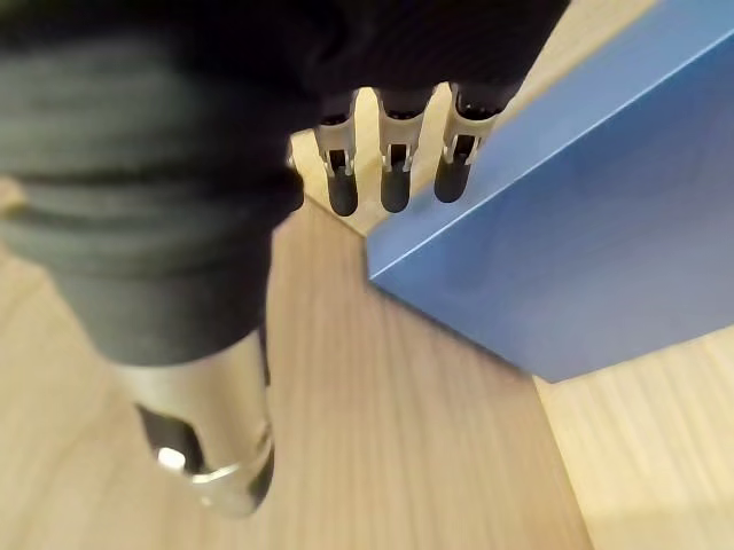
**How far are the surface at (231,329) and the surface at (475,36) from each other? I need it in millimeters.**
72

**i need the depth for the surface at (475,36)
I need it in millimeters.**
66

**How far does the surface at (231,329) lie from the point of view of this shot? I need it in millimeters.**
64

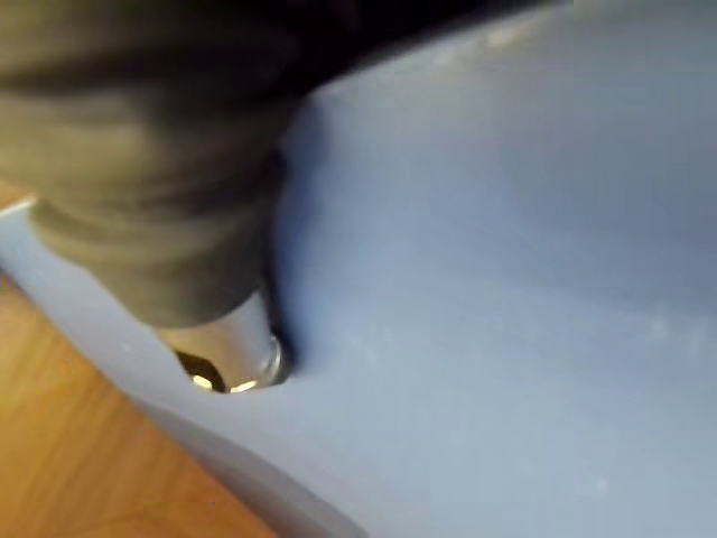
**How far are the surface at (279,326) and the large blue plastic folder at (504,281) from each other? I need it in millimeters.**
64

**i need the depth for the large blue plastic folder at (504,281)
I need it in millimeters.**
63

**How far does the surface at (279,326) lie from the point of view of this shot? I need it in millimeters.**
101

